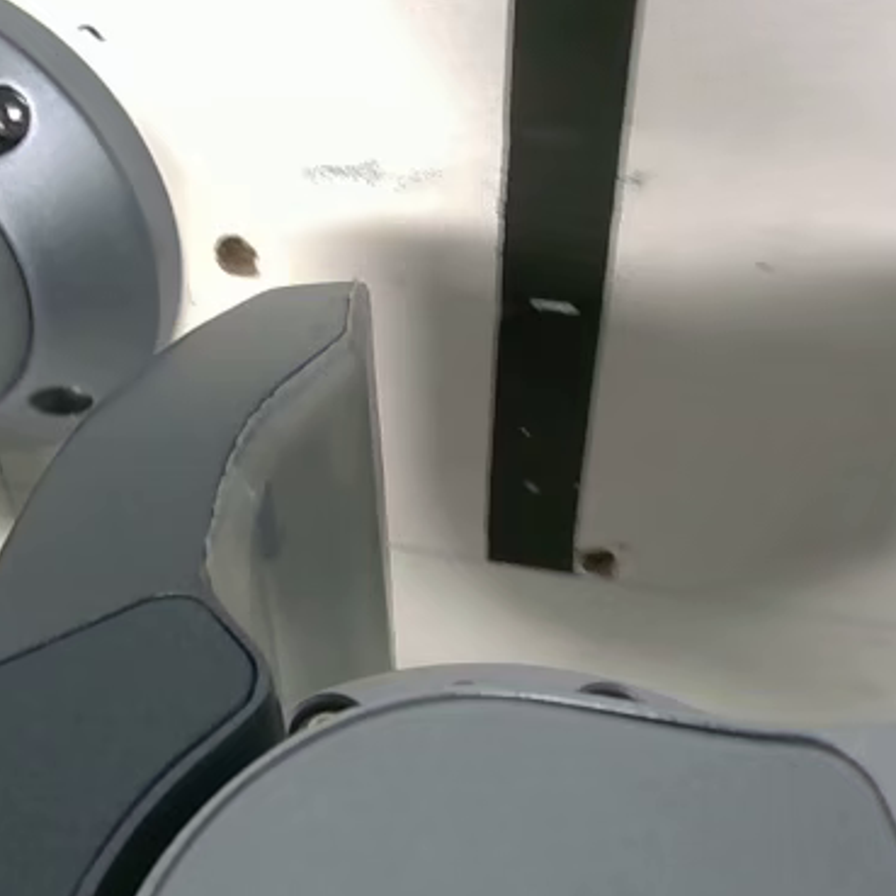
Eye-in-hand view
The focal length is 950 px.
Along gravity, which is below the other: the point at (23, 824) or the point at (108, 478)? The point at (108, 478) is lower.
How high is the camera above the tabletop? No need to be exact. The camera is at 6 inches.
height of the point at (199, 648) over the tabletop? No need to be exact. It's 5 inches up.
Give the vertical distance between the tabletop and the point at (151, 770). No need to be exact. Its height is 5 inches.
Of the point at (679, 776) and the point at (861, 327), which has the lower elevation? The point at (861, 327) is lower.
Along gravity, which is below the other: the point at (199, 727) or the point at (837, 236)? It's the point at (837, 236).
